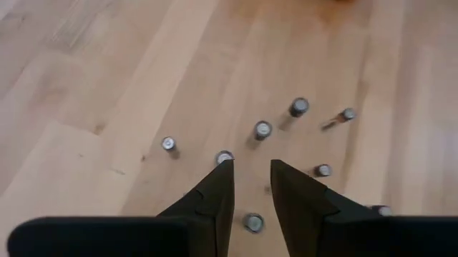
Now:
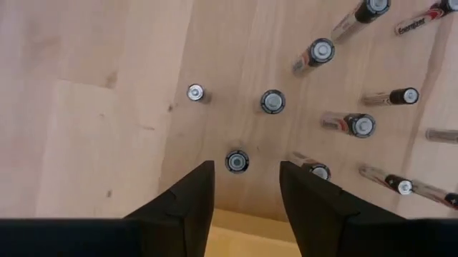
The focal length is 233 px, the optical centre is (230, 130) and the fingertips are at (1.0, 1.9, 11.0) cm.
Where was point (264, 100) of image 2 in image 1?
[217, 157]
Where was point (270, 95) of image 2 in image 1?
[223, 154]
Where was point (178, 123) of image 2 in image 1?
[147, 172]
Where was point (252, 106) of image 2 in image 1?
[211, 166]
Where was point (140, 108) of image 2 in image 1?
[117, 154]
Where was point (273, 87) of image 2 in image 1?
[227, 149]
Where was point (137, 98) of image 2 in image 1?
[117, 146]
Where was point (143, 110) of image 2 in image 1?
[119, 156]
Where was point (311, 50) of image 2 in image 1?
[256, 127]
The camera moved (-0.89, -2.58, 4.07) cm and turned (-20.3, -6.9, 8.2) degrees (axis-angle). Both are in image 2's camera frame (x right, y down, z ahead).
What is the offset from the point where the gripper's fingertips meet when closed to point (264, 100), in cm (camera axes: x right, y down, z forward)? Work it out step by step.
Same point in image 1: (217, 157)
Lens distortion: small
Corrected for the turn = (217, 157) rotated by (20.3, 6.9, -8.2) degrees = (243, 73)
Disparity in y = 73 − 100 = -27 px
Pixels from centre = 73 − 130 = -57 px
Depth = (focal length × move down − pixels from centre × move ahead) / disparity = (233 × (-2.58) − (-57) × 4.07) / (-27) = (-601.14 − (-231.99)) / (-27) = -369.15 / (-27) = 13.7 cm
Right of the camera = (x − centre x) × depth / focal length = (264 − 230) × 13.7 / 233 = 2.0 cm
Down from the camera = (y − centre y) × depth / focal length = (100 − 130) × 13.7 / 233 = -1.8 cm
From the fingertips = (right, down, depth) − fingertips = (2.0, -1.8, 13.7) − (1.0, 1.9, 11.0) = (1.0, -3.7, 2.7) cm
Between the fingers? no
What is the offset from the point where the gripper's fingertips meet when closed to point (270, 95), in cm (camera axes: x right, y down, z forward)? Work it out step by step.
Same point in image 1: (223, 154)
Lens distortion: small
Corrected for the turn = (223, 154) rotated by (20.3, 6.9, -8.2) degrees = (249, 69)
Disparity in y = 69 − 95 = -26 px
Pixels from centre = 69 − 130 = -61 px
Depth = (focal length × move down − pixels from centre × move ahead) / disparity = (233 × (-2.58) − (-61) × 4.07) / (-26) = (-601.14 − (-248.27)) / (-26) = -352.87 / (-26) = 13.6 cm
Right of the camera = (x − centre x) × depth / focal length = (270 − 230) × 13.6 / 233 = 2.3 cm
Down from the camera = (y − centre y) × depth / focal length = (95 − 130) × 13.6 / 233 = -2.0 cm
From the fingertips = (right, down, depth) − fingertips = (2.3, -2.0, 13.6) − (1.0, 1.9, 11.0) = (1.3, -3.9, 2.6) cm
Between the fingers? no
